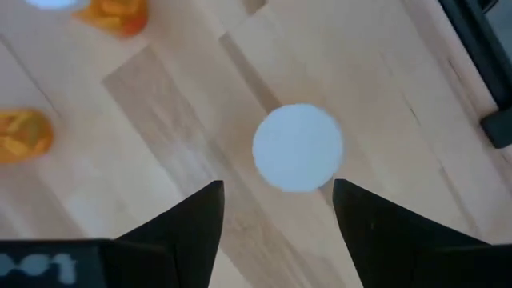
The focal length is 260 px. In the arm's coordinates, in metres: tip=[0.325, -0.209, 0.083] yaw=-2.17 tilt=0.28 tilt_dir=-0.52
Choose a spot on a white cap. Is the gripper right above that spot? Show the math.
White cap: pixel (298, 148)
Spot straight below the gripper: (278, 180)
Gap right in the image ≈ 0.010 m
Gap up in the image ≈ 0.016 m
Image right, in the arm's axes = (cos(yaw), sin(yaw)) = (cos(-2.17), sin(-2.17)) = (-0.564, -0.826)
Image up, in the arm's axes = (-sin(yaw), cos(yaw)) = (0.826, -0.564)
Move = gap right × image right + gap up × image up = 0.010 × (-0.564, -0.826) + 0.016 × (0.826, -0.564) = (0.008, -0.017) m
New position = tip + move = (0.325, -0.209) + (0.008, -0.017) = (0.333, -0.226) m
Distance to move = √(0.008² + (-0.017)²) = 0.019 m
Lined up (within 0.02 m)? 0.019 < 0.02, so yes
